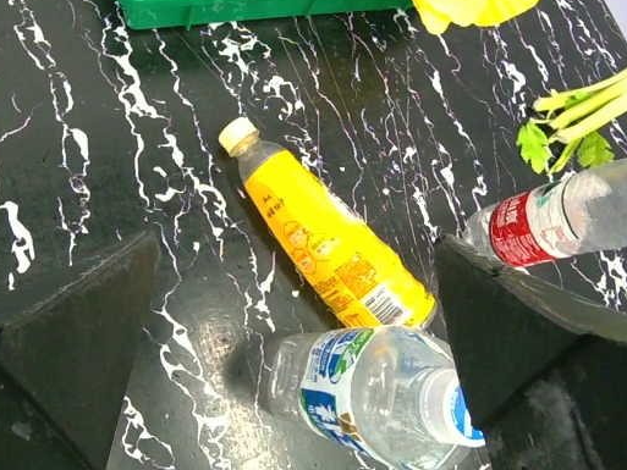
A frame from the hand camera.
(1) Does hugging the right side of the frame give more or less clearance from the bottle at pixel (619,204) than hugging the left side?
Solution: less
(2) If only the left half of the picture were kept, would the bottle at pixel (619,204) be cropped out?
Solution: yes
